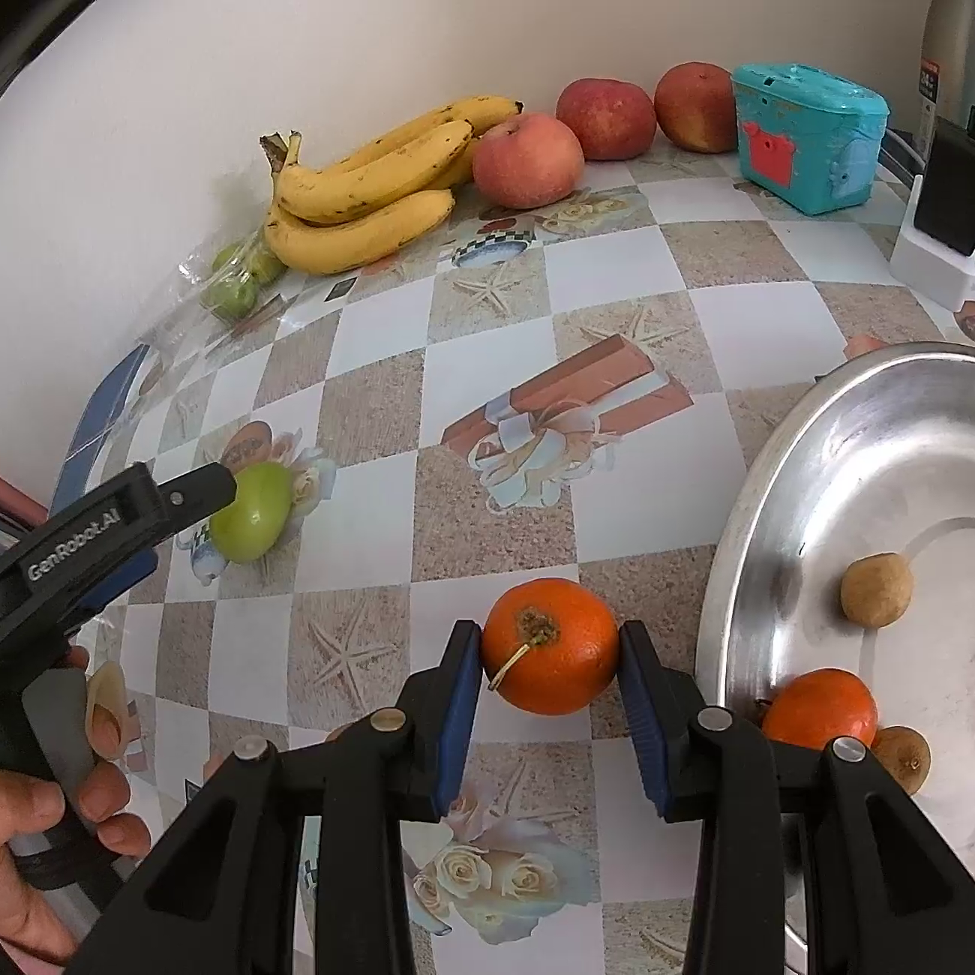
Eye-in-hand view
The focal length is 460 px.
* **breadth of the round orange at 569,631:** 34 millimetres.
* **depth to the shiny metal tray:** 137 millimetres.
